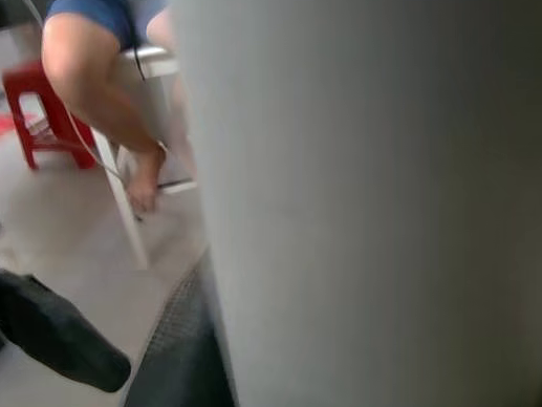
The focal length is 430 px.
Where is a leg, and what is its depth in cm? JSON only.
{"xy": [80, 49], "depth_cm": 83.3}
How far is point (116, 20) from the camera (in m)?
0.88
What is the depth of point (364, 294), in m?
0.06
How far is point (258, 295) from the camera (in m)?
0.06
